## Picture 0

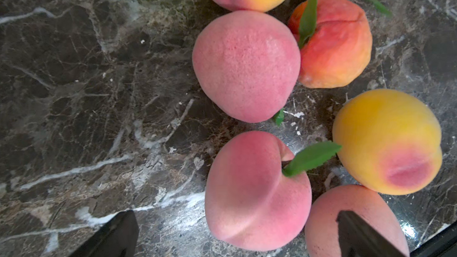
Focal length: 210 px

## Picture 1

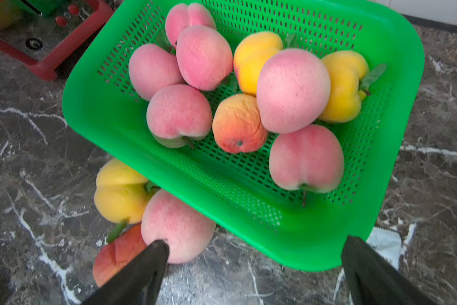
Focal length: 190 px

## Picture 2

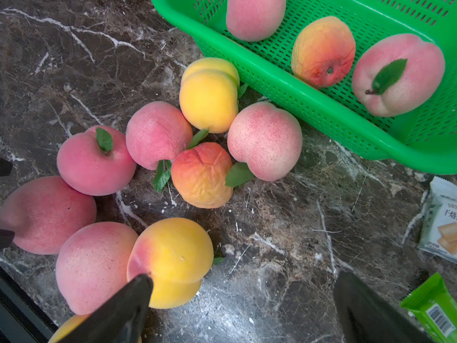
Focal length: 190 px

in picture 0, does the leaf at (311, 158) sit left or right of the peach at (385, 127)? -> Left
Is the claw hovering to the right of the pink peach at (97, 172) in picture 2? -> Yes
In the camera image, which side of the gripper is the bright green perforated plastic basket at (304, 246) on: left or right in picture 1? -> Right
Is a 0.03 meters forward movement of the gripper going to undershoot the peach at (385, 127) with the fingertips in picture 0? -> Yes
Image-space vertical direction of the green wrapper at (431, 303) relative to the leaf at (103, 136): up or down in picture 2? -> Down
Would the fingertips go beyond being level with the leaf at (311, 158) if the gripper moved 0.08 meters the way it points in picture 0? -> Yes
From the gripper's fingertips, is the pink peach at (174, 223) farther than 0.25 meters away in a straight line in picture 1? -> No
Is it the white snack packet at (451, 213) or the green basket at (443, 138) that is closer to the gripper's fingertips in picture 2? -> The green basket
